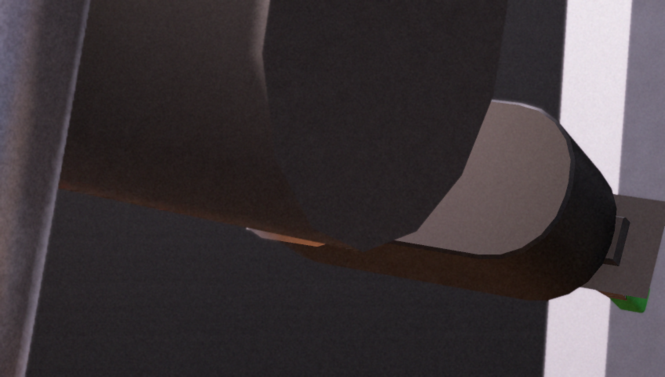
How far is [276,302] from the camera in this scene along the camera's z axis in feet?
10.603

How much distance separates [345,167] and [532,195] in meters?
0.121

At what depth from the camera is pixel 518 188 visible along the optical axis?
48.5cm

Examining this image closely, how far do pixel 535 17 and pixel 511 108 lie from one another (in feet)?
8.891

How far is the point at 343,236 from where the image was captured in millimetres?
377

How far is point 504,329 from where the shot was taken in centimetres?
330.4

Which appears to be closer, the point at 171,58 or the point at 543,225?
the point at 171,58

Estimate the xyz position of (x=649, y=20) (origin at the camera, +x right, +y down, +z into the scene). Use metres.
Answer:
(0.364, -0.192, 1.964)

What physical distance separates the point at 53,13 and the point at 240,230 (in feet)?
9.385

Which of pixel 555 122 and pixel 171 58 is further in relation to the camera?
pixel 555 122

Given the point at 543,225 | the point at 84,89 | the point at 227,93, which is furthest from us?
the point at 543,225

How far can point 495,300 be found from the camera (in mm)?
3288

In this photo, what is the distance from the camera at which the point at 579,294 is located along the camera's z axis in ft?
6.509

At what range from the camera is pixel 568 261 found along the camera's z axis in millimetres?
496

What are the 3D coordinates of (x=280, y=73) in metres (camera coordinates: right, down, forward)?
(-0.011, -0.023, 0.348)

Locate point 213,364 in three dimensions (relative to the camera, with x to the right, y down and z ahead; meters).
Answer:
(-0.225, 0.332, 3.244)

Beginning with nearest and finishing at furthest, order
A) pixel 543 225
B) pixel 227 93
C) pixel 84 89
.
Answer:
pixel 227 93, pixel 84 89, pixel 543 225

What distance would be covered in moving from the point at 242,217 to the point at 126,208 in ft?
9.156

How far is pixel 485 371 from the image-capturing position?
130.66 inches

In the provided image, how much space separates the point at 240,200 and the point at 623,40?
5.173ft

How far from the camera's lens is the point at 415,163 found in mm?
398

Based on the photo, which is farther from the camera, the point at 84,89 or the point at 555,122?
the point at 555,122

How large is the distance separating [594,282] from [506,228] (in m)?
0.051
